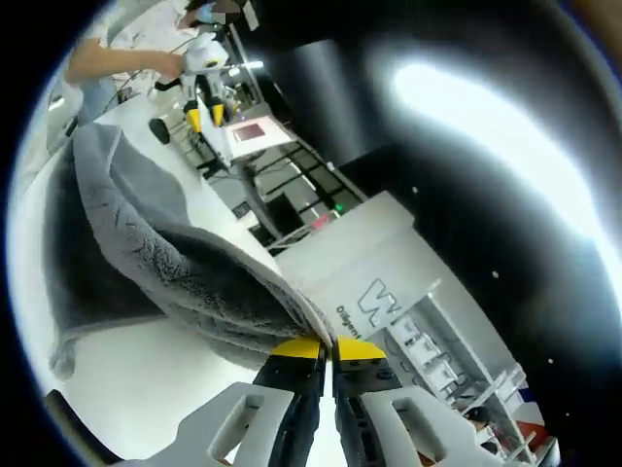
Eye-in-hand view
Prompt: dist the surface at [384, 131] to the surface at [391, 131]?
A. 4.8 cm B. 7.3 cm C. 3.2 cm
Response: C.

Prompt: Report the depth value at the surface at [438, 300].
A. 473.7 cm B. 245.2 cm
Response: B.

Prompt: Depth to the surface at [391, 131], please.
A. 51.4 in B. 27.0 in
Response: B.

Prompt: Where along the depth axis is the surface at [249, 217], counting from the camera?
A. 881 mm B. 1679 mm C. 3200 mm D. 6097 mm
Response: A.

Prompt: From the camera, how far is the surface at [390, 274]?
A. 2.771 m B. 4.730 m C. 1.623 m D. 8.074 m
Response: A.

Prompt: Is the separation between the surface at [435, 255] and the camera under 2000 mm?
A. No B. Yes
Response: A.

